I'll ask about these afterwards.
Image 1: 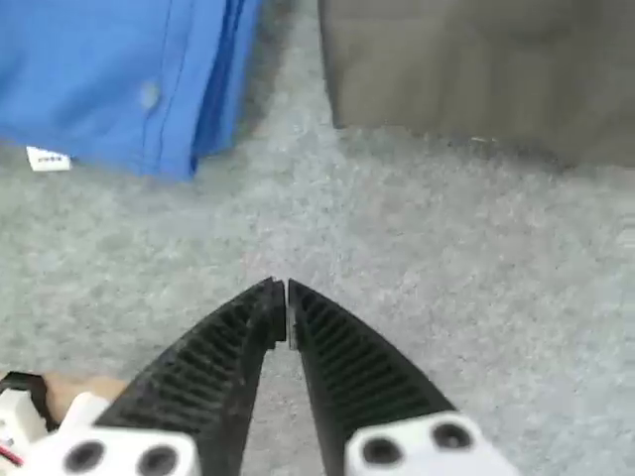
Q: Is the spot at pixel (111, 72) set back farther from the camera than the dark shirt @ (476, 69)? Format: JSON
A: {"value": false}
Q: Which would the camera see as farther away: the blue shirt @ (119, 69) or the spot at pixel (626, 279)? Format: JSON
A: {"value": "spot at pixel (626, 279)"}
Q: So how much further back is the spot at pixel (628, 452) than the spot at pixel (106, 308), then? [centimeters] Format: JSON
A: {"value_cm": 7.7}
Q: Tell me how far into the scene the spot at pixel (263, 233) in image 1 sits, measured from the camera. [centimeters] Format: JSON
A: {"value_cm": 20.0}
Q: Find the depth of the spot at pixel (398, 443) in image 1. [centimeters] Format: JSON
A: {"value_cm": 7.6}
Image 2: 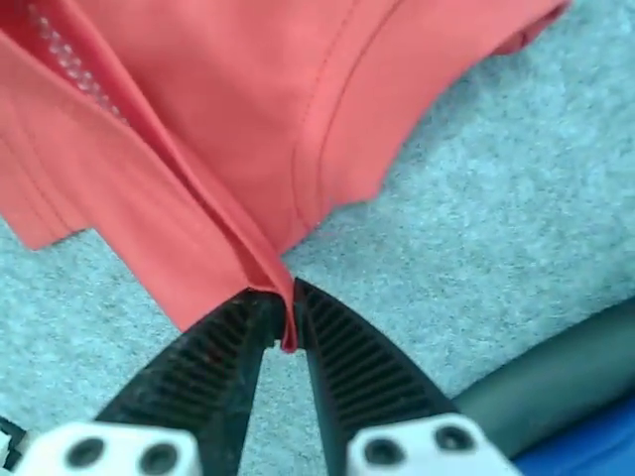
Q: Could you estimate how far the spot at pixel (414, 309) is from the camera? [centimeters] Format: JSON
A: {"value_cm": 17.2}
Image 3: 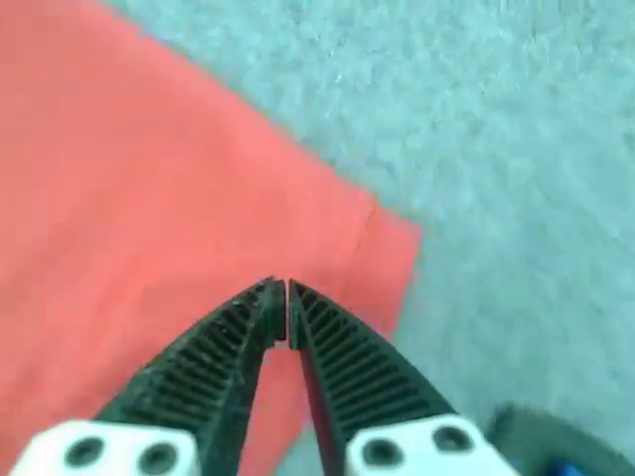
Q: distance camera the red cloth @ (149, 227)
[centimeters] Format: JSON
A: {"value_cm": 16.9}
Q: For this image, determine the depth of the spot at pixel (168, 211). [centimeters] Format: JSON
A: {"value_cm": 17.0}
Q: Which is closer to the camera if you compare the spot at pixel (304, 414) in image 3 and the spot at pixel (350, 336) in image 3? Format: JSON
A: {"value": "spot at pixel (350, 336) in image 3"}
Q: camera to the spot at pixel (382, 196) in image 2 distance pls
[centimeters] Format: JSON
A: {"value_cm": 15.0}
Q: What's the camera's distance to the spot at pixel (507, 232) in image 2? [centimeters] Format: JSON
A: {"value_cm": 15.3}
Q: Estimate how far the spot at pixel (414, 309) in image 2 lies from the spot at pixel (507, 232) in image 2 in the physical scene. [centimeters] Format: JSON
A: {"value_cm": 4.4}
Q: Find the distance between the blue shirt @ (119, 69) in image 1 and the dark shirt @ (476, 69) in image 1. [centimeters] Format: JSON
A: {"value_cm": 13.7}
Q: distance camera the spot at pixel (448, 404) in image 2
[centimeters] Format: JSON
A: {"value_cm": 8.4}
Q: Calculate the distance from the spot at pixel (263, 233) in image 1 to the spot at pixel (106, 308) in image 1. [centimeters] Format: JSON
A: {"value_cm": 7.5}
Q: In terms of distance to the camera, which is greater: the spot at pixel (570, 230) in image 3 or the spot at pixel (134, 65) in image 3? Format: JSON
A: {"value": "spot at pixel (570, 230) in image 3"}
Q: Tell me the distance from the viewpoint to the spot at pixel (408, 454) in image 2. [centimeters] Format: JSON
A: {"value_cm": 7.2}
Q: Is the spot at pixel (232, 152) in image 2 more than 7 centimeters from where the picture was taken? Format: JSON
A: {"value": true}
